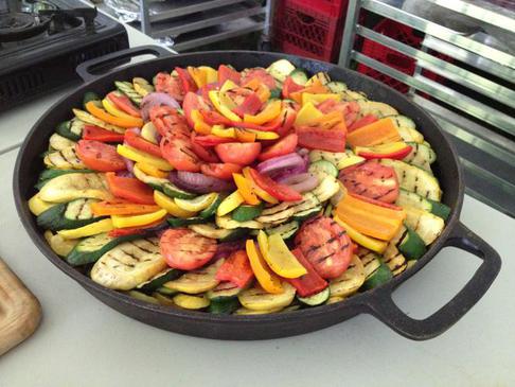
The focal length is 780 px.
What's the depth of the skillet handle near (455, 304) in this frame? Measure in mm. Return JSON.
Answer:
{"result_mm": 746}
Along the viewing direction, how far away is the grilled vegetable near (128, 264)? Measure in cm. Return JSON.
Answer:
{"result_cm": 78.7}
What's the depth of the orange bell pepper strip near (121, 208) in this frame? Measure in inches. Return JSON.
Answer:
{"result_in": 32.7}
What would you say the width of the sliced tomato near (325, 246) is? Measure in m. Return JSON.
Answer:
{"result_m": 0.064}
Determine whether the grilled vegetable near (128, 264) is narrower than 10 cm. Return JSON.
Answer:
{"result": true}
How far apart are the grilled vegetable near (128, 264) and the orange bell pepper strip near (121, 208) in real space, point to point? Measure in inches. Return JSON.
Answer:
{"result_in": 2.8}
